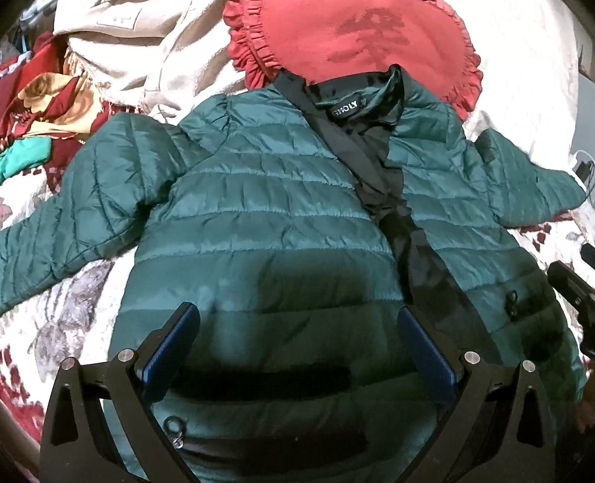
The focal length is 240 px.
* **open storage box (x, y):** Not visible.
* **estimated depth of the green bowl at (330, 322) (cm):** Not in frame.
